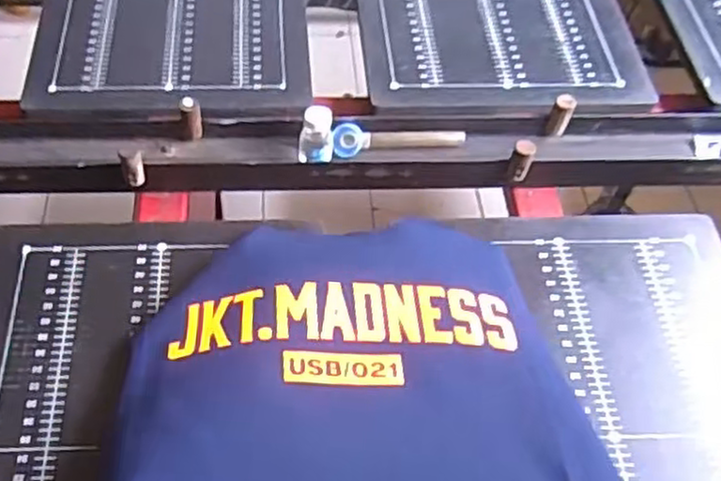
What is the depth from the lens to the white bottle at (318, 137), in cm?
87.7
